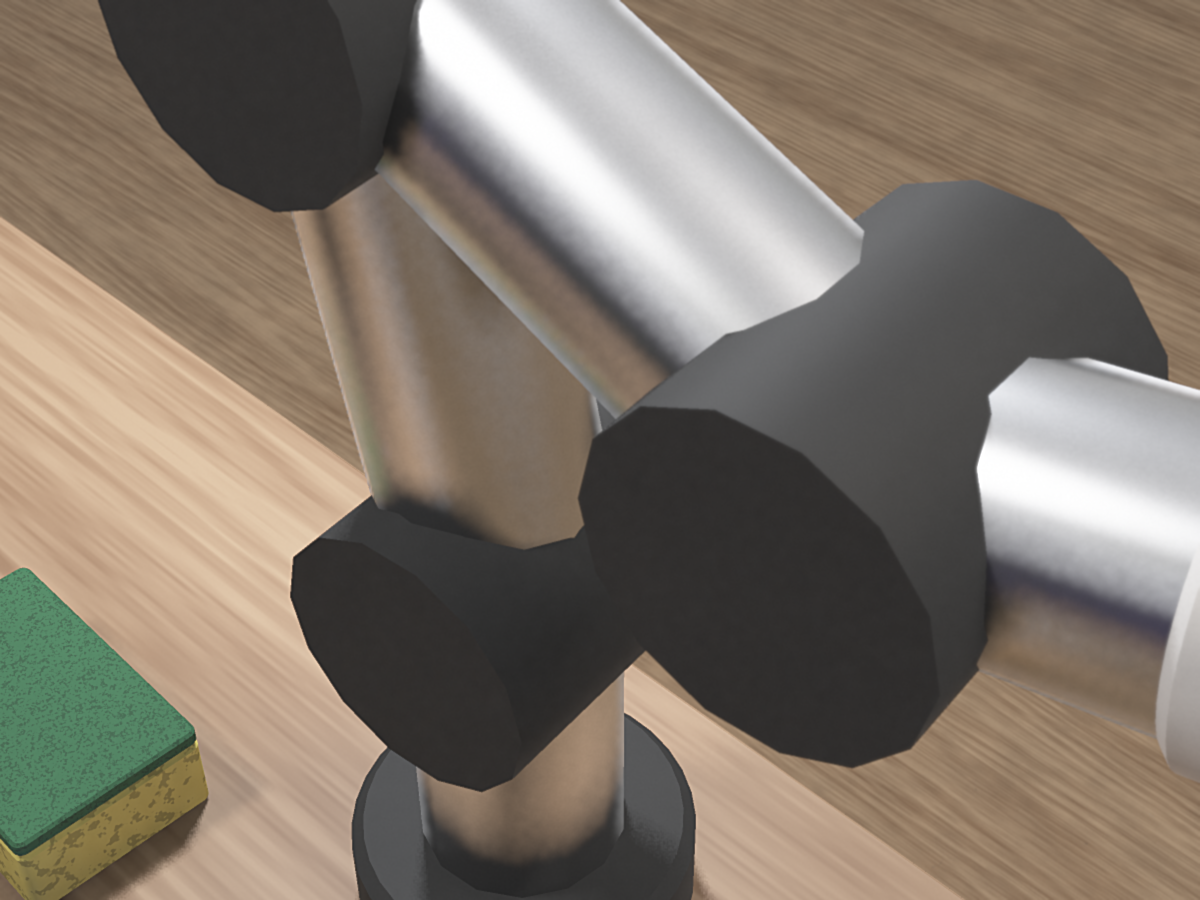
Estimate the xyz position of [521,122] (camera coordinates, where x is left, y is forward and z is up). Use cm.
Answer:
(1.5, 38.6, 6.4)

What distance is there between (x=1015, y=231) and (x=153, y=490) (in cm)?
46.4

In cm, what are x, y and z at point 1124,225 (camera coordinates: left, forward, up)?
(-64.5, 244.0, 27.6)

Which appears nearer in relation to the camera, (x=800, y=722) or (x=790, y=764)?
(x=800, y=722)

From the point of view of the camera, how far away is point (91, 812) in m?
0.616

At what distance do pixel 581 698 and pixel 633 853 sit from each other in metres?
0.102

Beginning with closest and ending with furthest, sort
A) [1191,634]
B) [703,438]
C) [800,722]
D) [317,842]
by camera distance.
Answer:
[1191,634]
[703,438]
[800,722]
[317,842]

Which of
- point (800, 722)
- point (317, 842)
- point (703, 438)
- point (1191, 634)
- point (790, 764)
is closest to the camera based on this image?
point (1191, 634)

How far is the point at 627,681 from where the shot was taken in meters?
0.692

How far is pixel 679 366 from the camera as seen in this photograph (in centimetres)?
37.3

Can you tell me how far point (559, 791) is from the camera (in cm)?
55.5

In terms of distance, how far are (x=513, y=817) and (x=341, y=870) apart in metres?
0.100

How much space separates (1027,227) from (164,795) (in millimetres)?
372

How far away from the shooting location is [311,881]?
631mm

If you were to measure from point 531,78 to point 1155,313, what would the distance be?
2.036 meters

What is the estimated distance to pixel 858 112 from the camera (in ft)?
8.622

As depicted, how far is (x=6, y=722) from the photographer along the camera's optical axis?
63.4cm

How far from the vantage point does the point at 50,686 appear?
25.40 inches

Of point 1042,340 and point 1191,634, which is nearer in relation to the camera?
point 1191,634

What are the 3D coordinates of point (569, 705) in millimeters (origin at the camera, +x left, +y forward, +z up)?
(8, 507, -65)

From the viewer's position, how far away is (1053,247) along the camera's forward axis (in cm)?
37.8

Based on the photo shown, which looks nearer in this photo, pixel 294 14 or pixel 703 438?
pixel 703 438

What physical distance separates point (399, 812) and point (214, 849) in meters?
0.073
